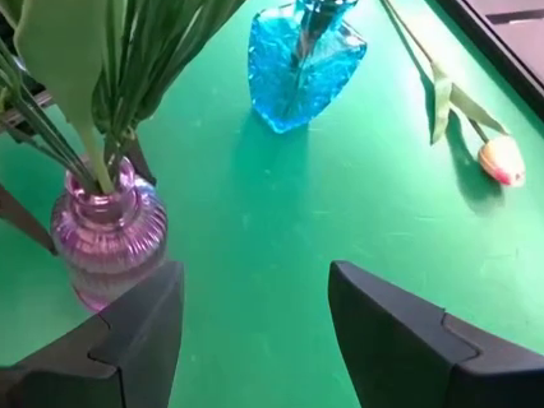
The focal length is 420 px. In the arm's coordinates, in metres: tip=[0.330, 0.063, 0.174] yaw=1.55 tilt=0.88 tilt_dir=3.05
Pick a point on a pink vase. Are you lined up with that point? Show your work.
Pink vase: at (109, 228)
Going straight down, the gripper lands at: (218, 382)
Gap right in the image ≈ -0.060 m
Gap up in the image ≈ 0.051 m
Image right, in the arm's axes = (cos(yaw), sin(yaw)) = (cos(1.55), sin(1.55)) = (0.021, 1.000)
Image up, in the arm's axes = (-sin(yaw), cos(yaw)) = (-1.000, 0.021)
Move = gap right * image right + gap up * image up = -0.060 * (0.021, 1.000) + 0.051 * (-1.000, 0.021) = (-0.052, -0.059) m
Target = tip + move = (0.330, 0.063) + (-0.052, -0.059) = (0.278, 0.004) m
Distance to move = sqrt((-0.052)^2 + (-0.059)^2) = 0.079 m
Lined up (within 0.02 m)? 0.079 >= 0.02, so no
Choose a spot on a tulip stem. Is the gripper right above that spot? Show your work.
Tulip stem: at (478, 126)
Going straight down, the gripper lands at: (218, 382)
Gap right in the image ≈ 0.245 m
Gap up in the image ≈ 0.232 m
Image right, in the arm's axes = (cos(yaw), sin(yaw)) = (cos(1.55), sin(1.55)) = (0.021, 1.000)
Image up, in the arm's axes = (-sin(yaw), cos(yaw)) = (-1.000, 0.021)
Move = gap right * image right + gap up * image up = 0.245 * (0.021, 1.000) + 0.232 * (-1.000, 0.021) = (-0.227, 0.250) m
Target = tip + move = (0.330, 0.063) + (-0.227, 0.250) = (0.103, 0.313) m
Distance to move = sqrt((-0.227)^2 + 0.250^2) = 0.338 m
Lined up (within 0.02 m)? 0.338 >= 0.02, so no
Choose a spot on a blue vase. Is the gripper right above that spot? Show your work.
Blue vase: at (308, 49)
Going straight down, the gripper lands at: (218, 382)
Gap right in the image ≈ 0.055 m
Gap up in the image ≈ 0.213 m
Image right, in the arm's axes = (cos(yaw), sin(yaw)) = (cos(1.55), sin(1.55)) = (0.021, 1.000)
Image up, in the arm's axes = (-sin(yaw), cos(yaw)) = (-1.000, 0.021)
Move = gap right * image right + gap up * image up = 0.055 * (0.021, 1.000) + 0.213 * (-1.000, 0.021) = (-0.212, 0.059) m
Target = tip + move = (0.330, 0.063) + (-0.212, 0.059) = (0.118, 0.122) m
Distance to move = sqrt((-0.212)^2 + 0.059^2) = 0.220 m
Lined up (within 0.02 m)? 0.220 >= 0.02, so no
